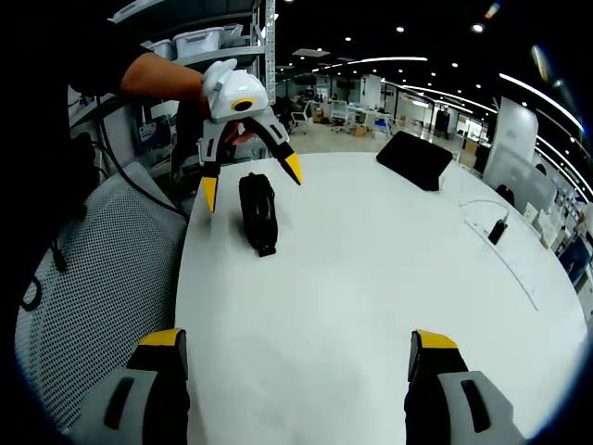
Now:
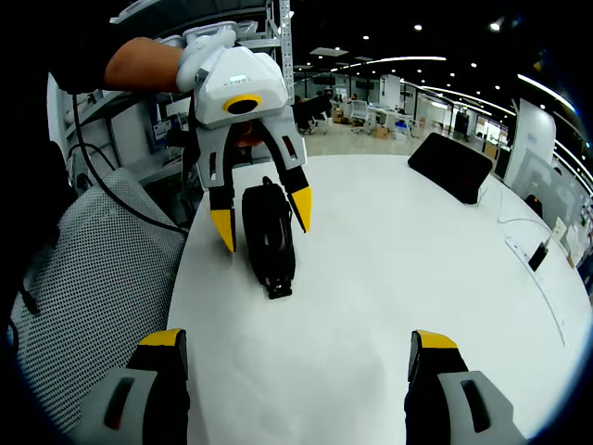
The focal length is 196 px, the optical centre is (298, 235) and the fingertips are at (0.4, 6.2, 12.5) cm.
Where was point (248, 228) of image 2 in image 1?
[244, 204]
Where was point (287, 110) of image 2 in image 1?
[269, 110]
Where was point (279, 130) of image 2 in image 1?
[267, 121]
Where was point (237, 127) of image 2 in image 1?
[230, 125]
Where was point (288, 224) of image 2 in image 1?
[272, 201]
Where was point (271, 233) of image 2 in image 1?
[260, 205]
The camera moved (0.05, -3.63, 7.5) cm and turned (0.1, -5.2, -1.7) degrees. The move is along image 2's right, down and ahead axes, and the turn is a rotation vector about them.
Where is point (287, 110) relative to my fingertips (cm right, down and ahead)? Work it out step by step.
In image 1: (269, 110)
Lens distortion: too large to triangulate
Depth ≈ 15.9 cm
Right of the camera ≈ -1.1 cm
Down from the camera ≈ -11.8 cm
From the fingertips = (right, down, depth) - fingertips = (-1.1, -11.8, 15.9) - (0.4, 6.2, 12.5) = (-1.5, -18.0, 3.4) cm
Would the fingertips close on that exact spot? no
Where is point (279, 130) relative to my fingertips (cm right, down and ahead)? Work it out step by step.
In image 1: (267, 121)
Lens distortion: too large to triangulate
Depth ≈ 16.5 cm
Right of the camera ≈ -1.8 cm
Down from the camera ≈ -9.9 cm
From the fingertips = (right, down, depth) - fingertips = (-1.8, -9.9, 16.5) - (0.4, 6.2, 12.5) = (-2.2, -16.1, 4.0) cm
Would the fingertips close on that exact spot? no
